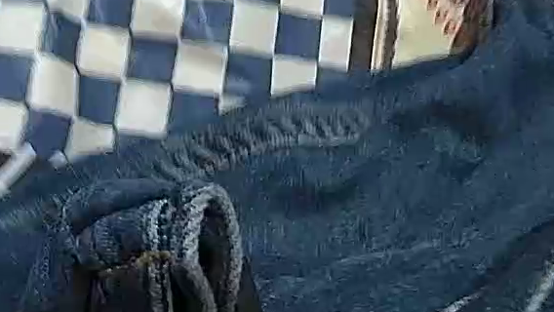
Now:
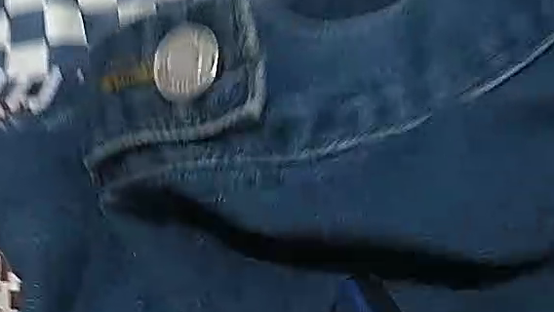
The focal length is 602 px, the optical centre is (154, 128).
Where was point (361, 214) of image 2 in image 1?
out of view
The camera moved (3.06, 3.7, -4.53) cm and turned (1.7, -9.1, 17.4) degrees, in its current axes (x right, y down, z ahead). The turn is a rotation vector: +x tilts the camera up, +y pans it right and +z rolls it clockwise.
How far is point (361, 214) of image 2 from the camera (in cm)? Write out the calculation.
Match in image 1: out of view, so can't triangulate
Depth ≈ 13.3 cm
